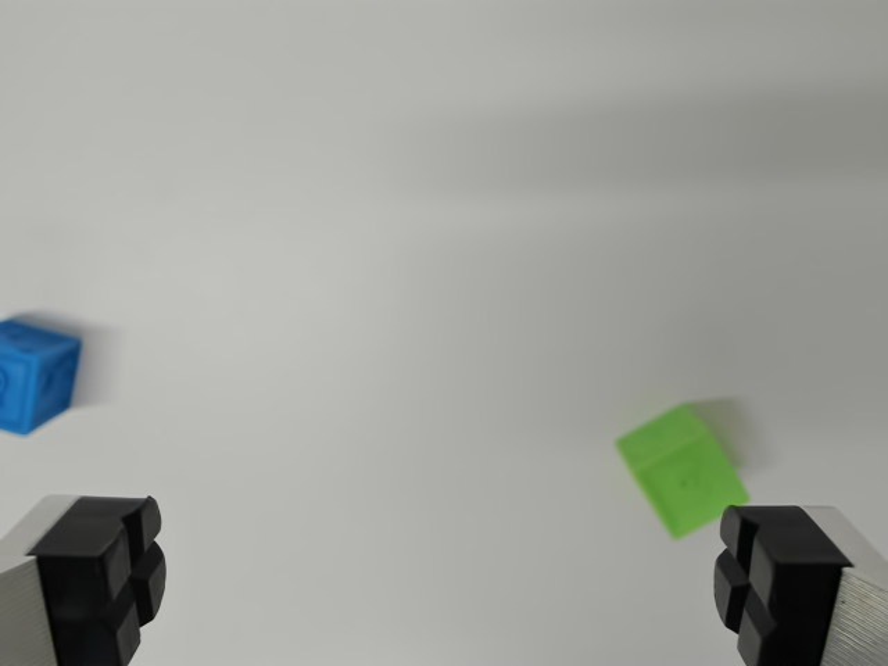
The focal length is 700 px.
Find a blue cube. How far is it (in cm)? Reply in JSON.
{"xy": [35, 375], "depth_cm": 43.4}
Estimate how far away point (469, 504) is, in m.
0.50
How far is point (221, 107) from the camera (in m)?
0.45
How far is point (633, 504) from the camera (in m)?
0.49
